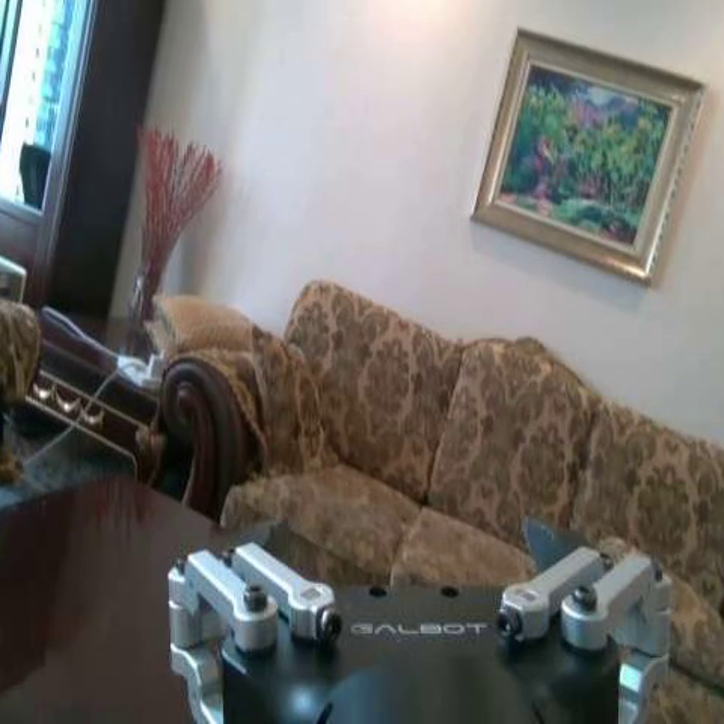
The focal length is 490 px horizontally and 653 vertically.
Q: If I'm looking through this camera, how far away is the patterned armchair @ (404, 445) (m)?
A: 2.00 m
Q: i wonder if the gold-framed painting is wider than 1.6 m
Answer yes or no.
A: no
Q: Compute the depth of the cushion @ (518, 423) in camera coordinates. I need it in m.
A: 1.94 m
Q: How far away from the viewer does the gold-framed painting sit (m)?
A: 2.13 m
